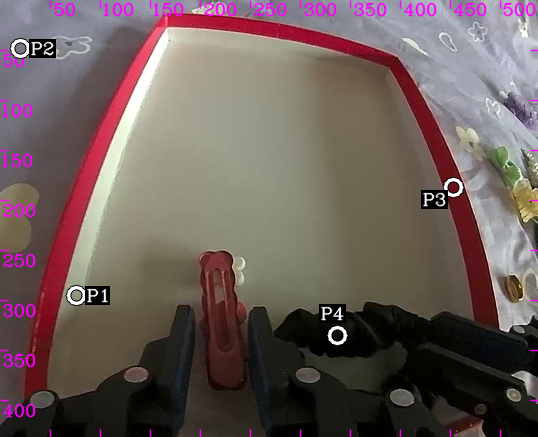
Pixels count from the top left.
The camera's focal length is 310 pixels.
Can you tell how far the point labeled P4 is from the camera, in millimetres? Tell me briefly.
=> The point labeled P4 sits about 116 mm away.
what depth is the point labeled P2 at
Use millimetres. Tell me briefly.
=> Estimated at 170 mm.
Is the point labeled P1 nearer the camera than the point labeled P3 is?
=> Yes
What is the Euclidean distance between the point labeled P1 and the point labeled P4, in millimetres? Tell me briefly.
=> Around 111 mm, point to point.
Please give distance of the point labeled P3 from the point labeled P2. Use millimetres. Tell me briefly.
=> Straight line: 342 mm.
